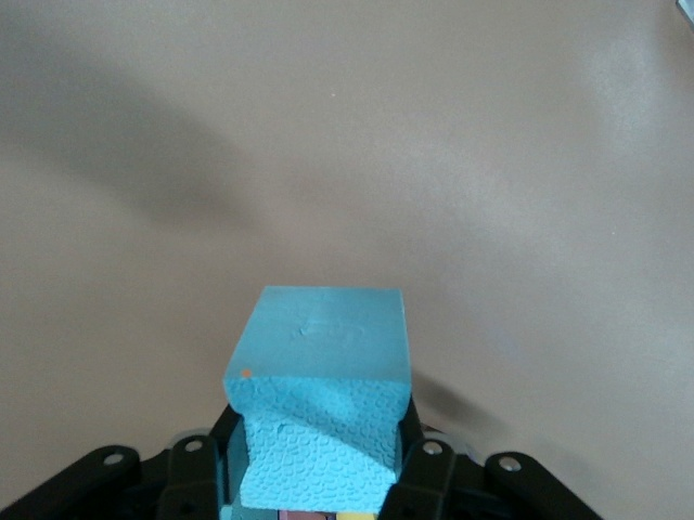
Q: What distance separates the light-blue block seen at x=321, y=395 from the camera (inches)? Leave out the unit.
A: 5.0
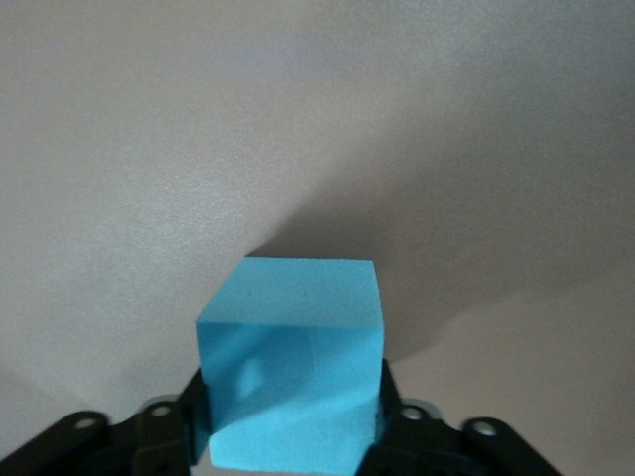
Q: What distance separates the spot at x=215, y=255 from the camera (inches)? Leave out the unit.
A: 6.9
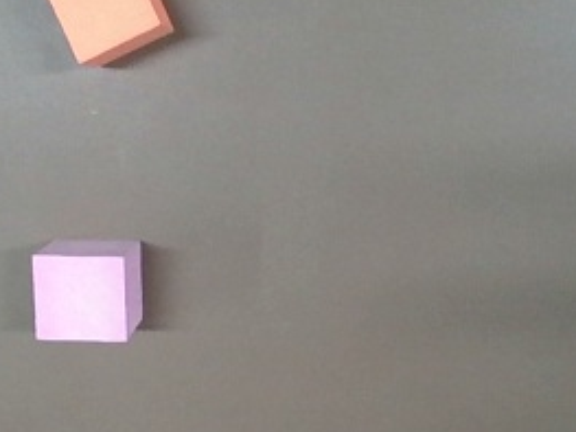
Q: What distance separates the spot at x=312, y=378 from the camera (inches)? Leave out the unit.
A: 25.0
